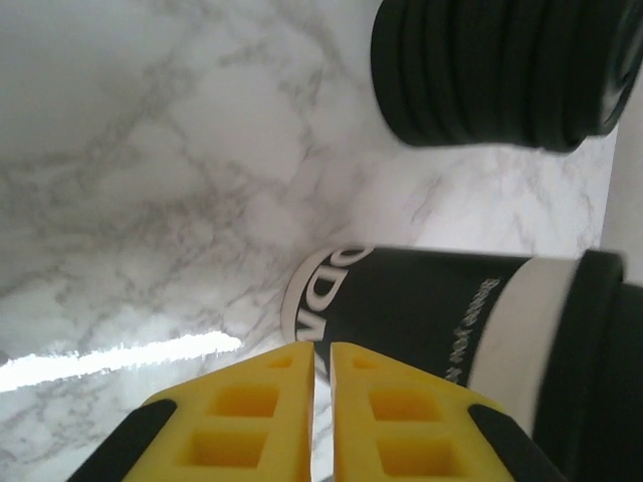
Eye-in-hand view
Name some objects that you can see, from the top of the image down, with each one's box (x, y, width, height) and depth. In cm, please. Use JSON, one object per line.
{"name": "black ribbed container", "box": [371, 0, 272, 153], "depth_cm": 14.6}
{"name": "black and white cup", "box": [281, 246, 362, 235], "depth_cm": 9.2}

